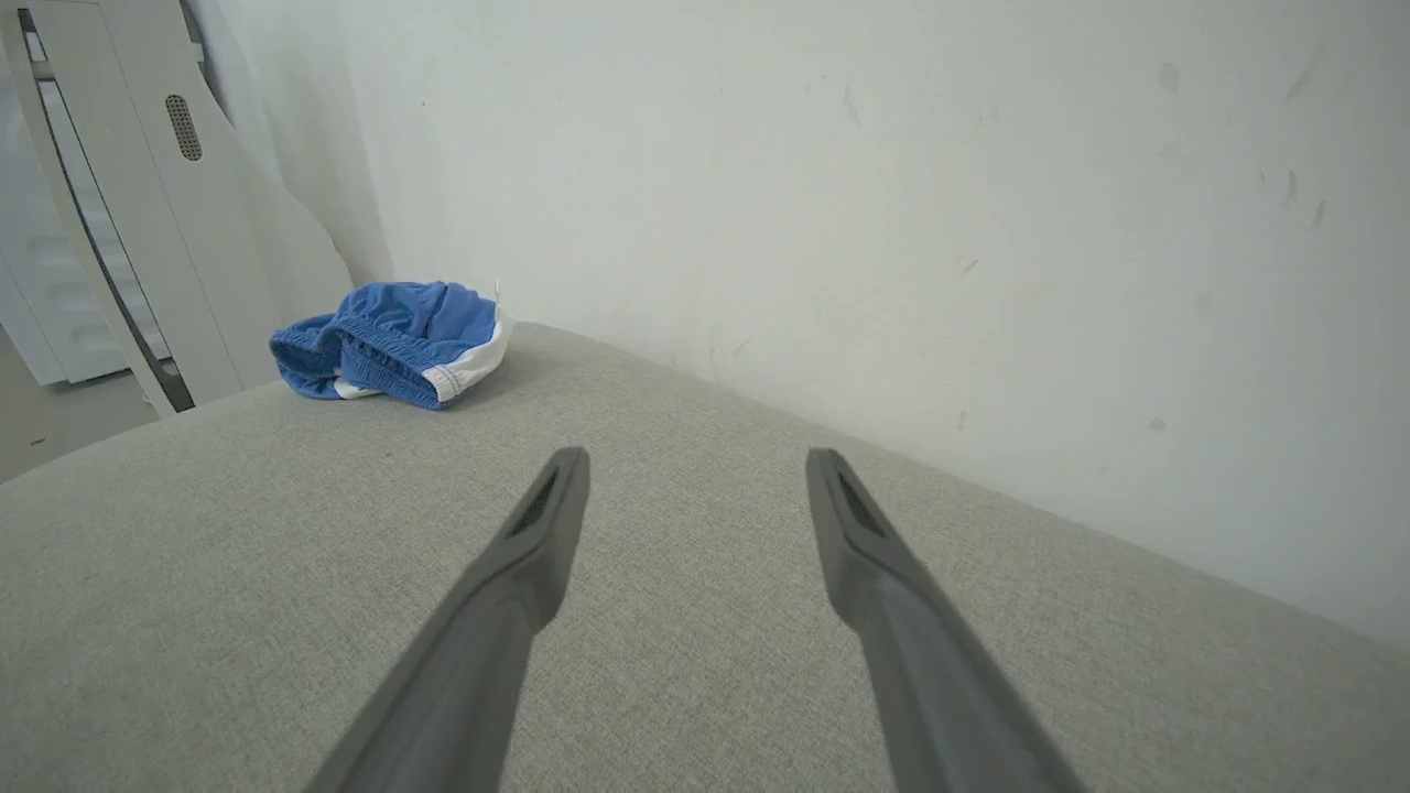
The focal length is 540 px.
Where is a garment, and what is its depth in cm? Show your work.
Pixel: (391, 341)
Edge pixels: (278, 330), (505, 352)
Apparent size = sqrt((505 - 278)^2 + (352 - 330)^2) = 228 px
Physical size ≈ 17.4 cm
Depth = focal length * physical size / apparent size = 540 * 17.4 / 228 = 41.2 cm
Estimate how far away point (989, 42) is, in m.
0.353
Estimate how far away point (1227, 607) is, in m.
0.284
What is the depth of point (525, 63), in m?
0.619
